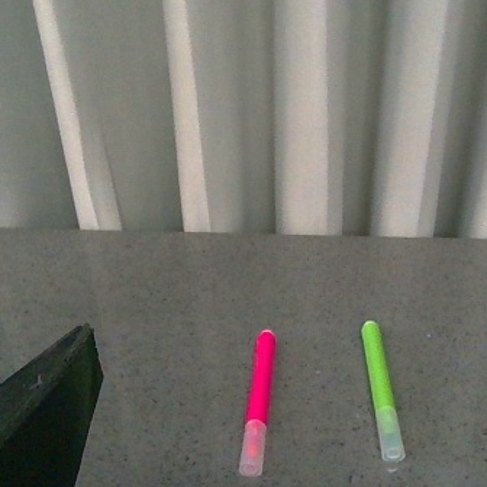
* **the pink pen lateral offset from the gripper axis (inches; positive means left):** +0.8
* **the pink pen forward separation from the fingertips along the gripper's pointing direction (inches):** 10.4
